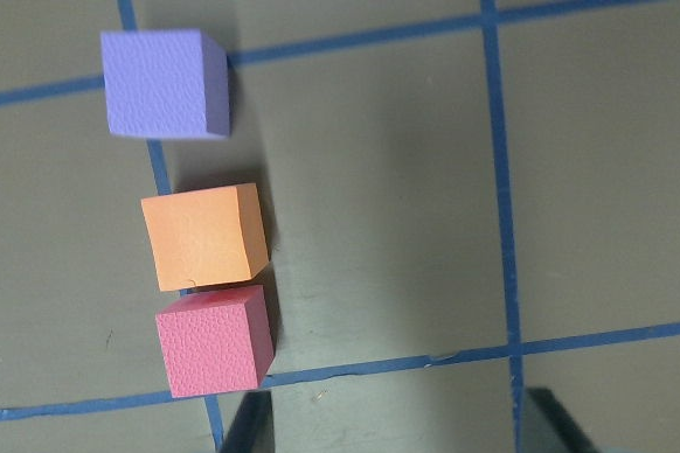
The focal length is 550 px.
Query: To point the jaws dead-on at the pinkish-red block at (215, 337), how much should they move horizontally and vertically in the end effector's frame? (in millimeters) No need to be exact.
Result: 111 mm left, 42 mm down.
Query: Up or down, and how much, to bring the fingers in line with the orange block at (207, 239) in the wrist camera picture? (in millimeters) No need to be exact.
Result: 24 mm up.
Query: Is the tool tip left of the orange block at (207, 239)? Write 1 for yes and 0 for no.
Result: 0
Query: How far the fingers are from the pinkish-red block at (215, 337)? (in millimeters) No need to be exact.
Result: About 228 mm.
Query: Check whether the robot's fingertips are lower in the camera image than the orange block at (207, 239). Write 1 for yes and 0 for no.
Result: 1.
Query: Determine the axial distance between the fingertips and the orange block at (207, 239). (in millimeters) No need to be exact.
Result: About 194 mm.
